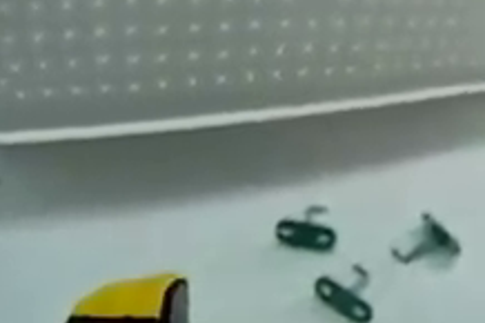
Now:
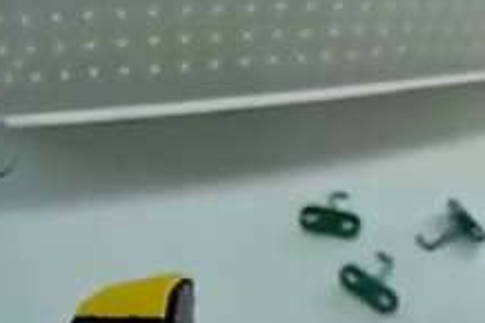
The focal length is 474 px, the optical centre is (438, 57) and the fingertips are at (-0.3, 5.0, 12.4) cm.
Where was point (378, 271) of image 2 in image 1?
[353, 284]
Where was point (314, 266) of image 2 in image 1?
[290, 278]
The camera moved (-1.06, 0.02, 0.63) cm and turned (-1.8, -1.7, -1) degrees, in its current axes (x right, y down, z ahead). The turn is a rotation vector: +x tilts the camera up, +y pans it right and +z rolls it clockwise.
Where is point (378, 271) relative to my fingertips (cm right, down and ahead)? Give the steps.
Match in image 1: (353, 284)
Lens distortion: too large to triangulate
Estimated depth ≈ 30.7 cm
Right of the camera ≈ -4.2 cm
Down from the camera ≈ 15.0 cm
Offset = (right, down, depth) - fingertips = (-4.2, 15.0, 30.7) - (-0.3, 5.0, 12.4) = (-3.9, 10.0, 18.3) cm
Would the fingertips close on that exact spot? no
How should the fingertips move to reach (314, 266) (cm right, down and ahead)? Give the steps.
Match in image 1: (290, 278)
Lens distortion: too large to triangulate
Estimated depth ≈ 29.3 cm
Right of the camera ≈ -8.4 cm
Down from the camera ≈ 14.2 cm
Offset = (right, down, depth) - fingertips = (-8.4, 14.2, 29.3) - (-0.3, 5.0, 12.4) = (-8.1, 9.2, 16.9) cm
Would the fingertips close on that exact spot? no
